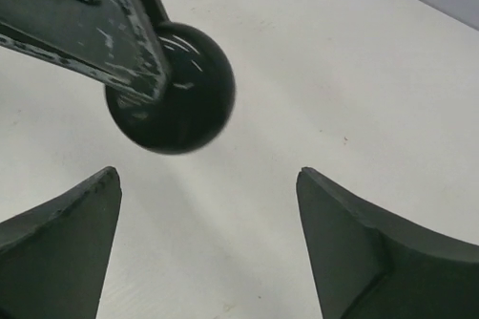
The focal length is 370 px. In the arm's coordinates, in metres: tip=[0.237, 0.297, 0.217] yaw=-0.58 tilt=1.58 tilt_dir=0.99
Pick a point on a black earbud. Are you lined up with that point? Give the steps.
Black earbud: pixel (183, 100)
Spot straight below the gripper: (209, 175)
Error right in the image ≈ -0.008 m
Error up in the image ≈ 0.008 m
Image right, in the arm's axes = (cos(yaw), sin(yaw)) = (cos(-0.58), sin(-0.58)) = (0.836, -0.548)
Image up, in the arm's axes = (-sin(yaw), cos(yaw)) = (0.548, 0.836)
Move = error right · image right + error up · image up = -0.008 · (0.836, -0.548) + 0.008 · (0.548, 0.836) = (-0.002, 0.011) m
New position = tip + move = (0.237, 0.297) + (-0.002, 0.011) = (0.235, 0.308) m
Length of the move = √((-0.002)² + 0.011²) = 0.011 m
Lined up (within 0.02 m)? 0.011 < 0.02, so yes
